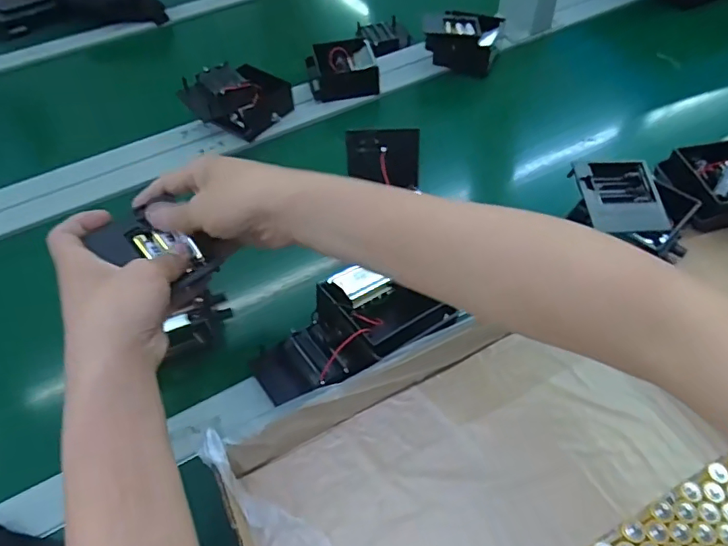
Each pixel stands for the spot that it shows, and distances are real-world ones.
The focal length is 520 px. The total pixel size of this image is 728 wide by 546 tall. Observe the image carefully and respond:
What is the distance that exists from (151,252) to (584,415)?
366 mm

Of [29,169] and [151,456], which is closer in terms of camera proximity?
[151,456]

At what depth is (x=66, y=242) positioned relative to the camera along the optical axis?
1.235ft

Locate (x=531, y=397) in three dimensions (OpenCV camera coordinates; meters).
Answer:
(0.137, 0.102, 0.422)

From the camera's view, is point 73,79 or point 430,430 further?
point 73,79

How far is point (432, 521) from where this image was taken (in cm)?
37.1

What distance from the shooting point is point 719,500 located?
328 millimetres

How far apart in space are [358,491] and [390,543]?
41mm

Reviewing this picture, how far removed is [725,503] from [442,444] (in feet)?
0.60

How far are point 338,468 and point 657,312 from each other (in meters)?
0.25

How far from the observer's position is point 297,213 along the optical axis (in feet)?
1.16

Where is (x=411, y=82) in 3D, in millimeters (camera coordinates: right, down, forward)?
(68, -270, 733)

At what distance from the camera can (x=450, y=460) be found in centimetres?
39.6

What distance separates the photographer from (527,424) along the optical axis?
1.339ft

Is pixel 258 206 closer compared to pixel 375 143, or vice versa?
pixel 258 206

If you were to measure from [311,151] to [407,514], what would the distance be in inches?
19.55

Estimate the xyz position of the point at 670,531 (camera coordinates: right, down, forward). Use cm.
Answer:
(19.0, 16.0, 32.1)

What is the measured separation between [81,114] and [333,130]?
84.1 cm

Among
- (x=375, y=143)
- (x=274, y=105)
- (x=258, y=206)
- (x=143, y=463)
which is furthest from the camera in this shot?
(x=274, y=105)

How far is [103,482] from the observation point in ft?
0.94

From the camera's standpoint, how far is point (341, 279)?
0.48m

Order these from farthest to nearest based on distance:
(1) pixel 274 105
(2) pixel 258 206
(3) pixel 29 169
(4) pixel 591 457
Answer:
1. (3) pixel 29 169
2. (1) pixel 274 105
3. (4) pixel 591 457
4. (2) pixel 258 206

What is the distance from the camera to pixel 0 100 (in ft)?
3.57
